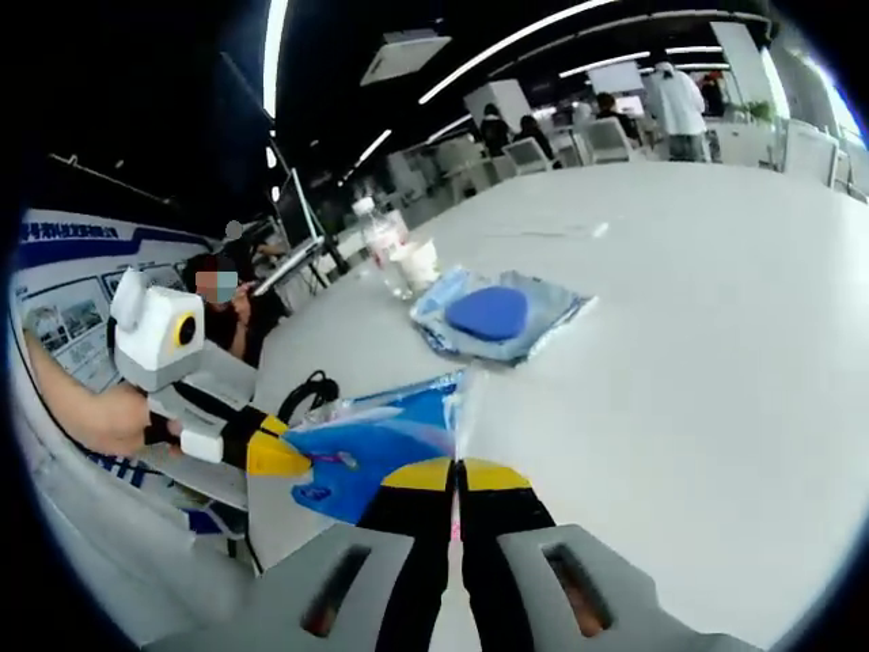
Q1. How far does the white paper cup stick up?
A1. 8.1 cm

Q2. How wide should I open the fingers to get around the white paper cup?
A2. 5.6 cm

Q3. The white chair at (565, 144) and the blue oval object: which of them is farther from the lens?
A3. The white chair

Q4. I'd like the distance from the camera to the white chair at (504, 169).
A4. 307.4 cm

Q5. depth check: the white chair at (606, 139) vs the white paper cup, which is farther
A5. The white chair

